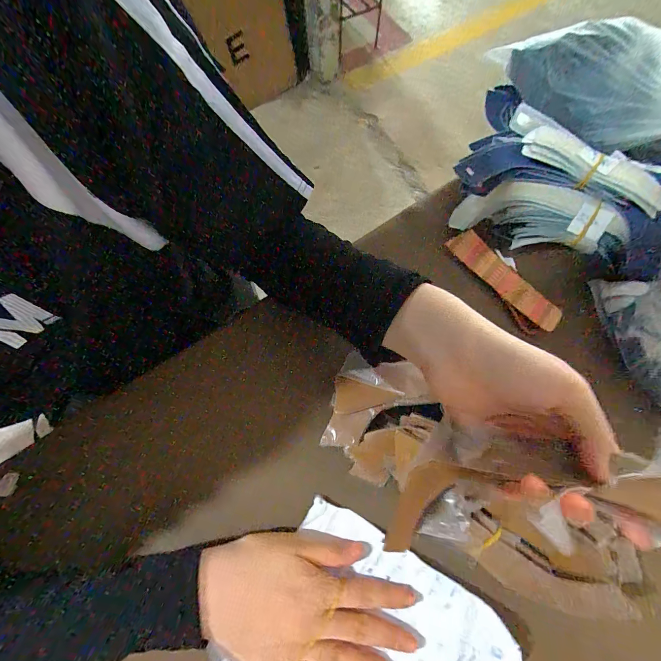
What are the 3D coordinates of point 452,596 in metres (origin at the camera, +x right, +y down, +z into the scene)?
(0.101, 0.220, 0.265)

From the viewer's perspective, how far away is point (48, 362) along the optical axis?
28.7 centimetres

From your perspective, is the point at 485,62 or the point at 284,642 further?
the point at 485,62

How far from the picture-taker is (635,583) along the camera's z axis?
263 millimetres

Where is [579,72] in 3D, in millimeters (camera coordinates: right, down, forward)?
(234, -242, 301)

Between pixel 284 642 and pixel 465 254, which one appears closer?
pixel 284 642

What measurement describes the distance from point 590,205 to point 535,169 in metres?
0.063

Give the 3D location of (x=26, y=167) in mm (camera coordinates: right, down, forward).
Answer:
(-140, -75, 148)

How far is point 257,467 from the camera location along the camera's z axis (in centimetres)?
32.3

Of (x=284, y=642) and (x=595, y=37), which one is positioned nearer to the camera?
(x=284, y=642)

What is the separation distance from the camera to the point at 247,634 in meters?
0.231

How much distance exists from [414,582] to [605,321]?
297 mm

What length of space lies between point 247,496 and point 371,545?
4.98 inches

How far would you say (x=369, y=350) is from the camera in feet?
1.038

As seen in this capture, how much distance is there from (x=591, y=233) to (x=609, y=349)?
11.5 centimetres

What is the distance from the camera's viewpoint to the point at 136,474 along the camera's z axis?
311mm

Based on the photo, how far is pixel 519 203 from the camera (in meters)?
0.321

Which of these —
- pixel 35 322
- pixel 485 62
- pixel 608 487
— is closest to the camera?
pixel 608 487

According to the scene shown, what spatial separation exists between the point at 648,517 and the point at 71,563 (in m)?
0.420

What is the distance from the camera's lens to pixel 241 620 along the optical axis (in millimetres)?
231

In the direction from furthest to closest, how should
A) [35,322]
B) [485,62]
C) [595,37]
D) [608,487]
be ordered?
[485,62], [595,37], [35,322], [608,487]

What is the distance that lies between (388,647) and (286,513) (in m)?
0.129

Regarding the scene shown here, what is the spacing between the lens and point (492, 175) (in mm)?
312
